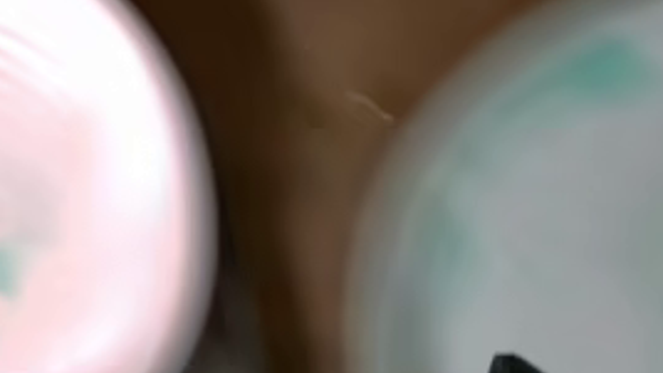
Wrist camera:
Q: How far does the camera sit from the point at 231,253? Report lengths in cm. Use a full sentence.
A: The depth of the point at 231,253 is 26 cm.
Q: Depth to the point at 461,75, please. Report lengths in cm. Use a full sentence.
A: The z-distance from the camera to the point at 461,75 is 23 cm.
Q: Find the depth of the point at 194,305. Report lengths in cm. Use a full sentence.
A: The camera sees the point at 194,305 at a depth of 25 cm.
